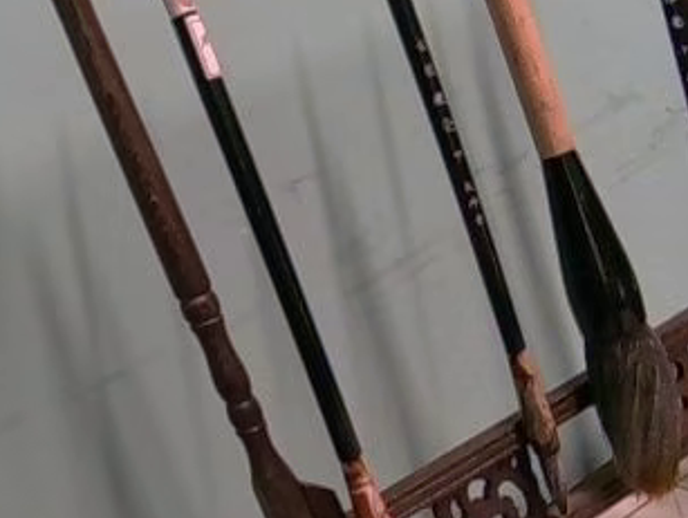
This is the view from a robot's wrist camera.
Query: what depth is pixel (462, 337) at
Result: about 44.2 cm
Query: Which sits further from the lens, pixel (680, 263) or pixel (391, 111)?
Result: pixel (680, 263)
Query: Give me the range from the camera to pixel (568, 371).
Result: about 41.0 cm
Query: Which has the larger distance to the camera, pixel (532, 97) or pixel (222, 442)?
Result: pixel (222, 442)
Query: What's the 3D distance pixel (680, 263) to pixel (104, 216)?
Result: about 31.5 cm
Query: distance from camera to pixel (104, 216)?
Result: about 35.8 cm
